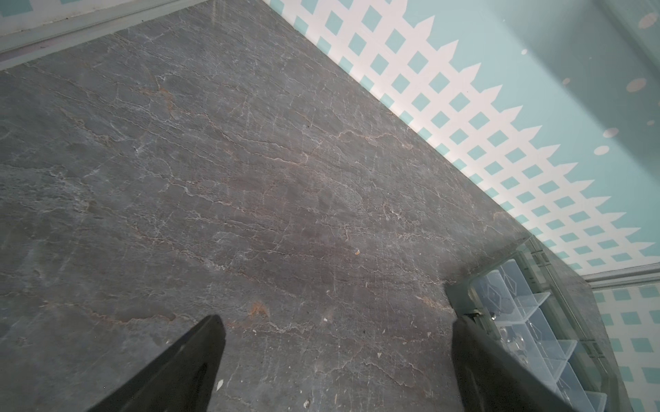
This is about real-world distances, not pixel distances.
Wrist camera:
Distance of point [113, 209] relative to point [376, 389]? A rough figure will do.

31 centimeters.

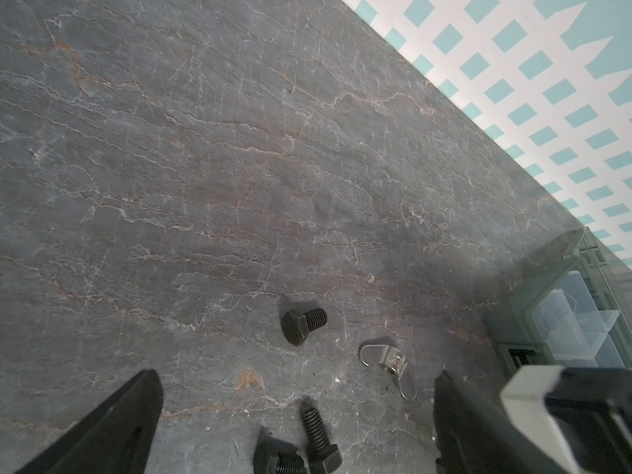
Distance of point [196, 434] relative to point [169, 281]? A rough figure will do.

9 centimeters.

